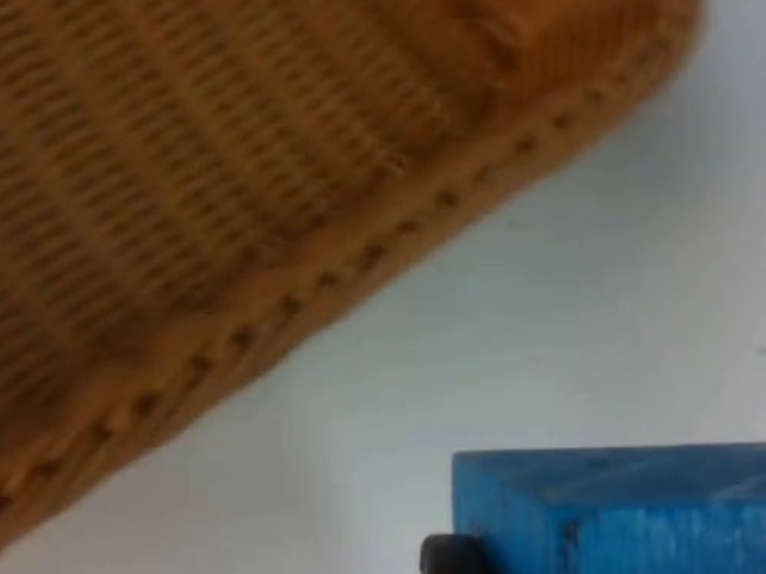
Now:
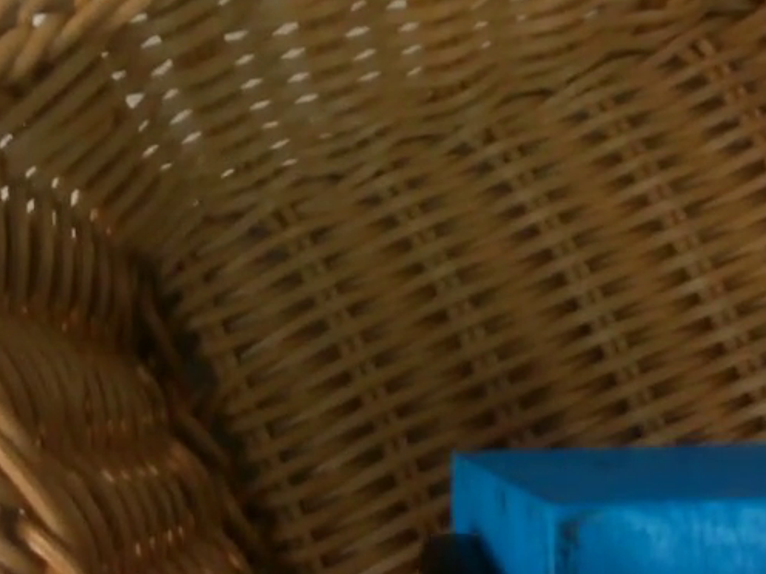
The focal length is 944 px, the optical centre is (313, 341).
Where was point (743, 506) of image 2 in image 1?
moved
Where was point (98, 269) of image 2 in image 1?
out of view
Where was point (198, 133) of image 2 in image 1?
out of view
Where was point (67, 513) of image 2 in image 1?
out of view
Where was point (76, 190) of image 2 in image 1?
out of view
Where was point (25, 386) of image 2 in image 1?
out of view
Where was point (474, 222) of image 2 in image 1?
out of view
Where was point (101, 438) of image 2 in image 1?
out of view
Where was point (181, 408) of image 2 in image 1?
out of view
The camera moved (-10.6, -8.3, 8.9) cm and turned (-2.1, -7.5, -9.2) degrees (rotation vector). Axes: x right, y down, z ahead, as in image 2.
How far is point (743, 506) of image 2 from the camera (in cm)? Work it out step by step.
Match in image 1: it moved, so can't triangulate
Depth by eye: about 8.6 cm
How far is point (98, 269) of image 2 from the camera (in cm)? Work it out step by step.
Match in image 1: out of view, so can't triangulate
Depth by eye: about 17.2 cm
